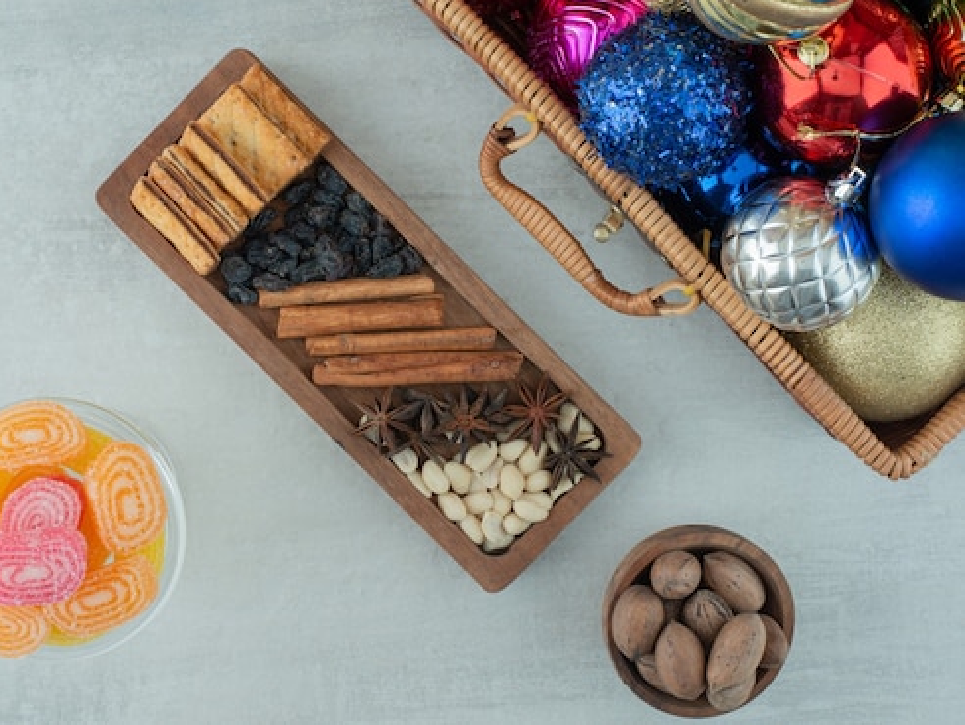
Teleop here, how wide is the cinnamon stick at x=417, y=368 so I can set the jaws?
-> 0.014 m
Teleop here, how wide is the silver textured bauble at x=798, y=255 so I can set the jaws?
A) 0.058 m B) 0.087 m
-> A
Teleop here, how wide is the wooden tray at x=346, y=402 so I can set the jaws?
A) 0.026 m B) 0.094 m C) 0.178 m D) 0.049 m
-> B
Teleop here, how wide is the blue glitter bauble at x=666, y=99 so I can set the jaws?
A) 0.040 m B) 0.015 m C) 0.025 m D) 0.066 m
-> D
